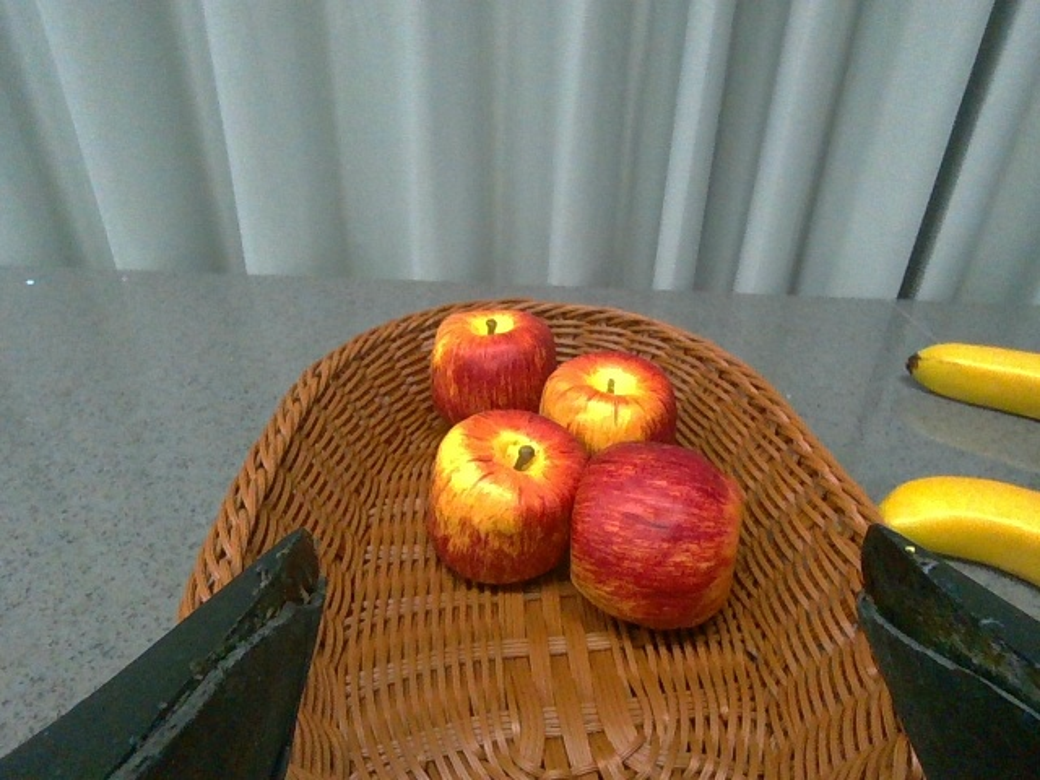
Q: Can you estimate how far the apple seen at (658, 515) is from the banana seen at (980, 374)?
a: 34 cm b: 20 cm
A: a
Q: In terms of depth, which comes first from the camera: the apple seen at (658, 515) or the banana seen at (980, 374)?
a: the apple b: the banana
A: a
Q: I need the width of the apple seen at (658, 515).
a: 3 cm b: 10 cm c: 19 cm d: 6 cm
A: d
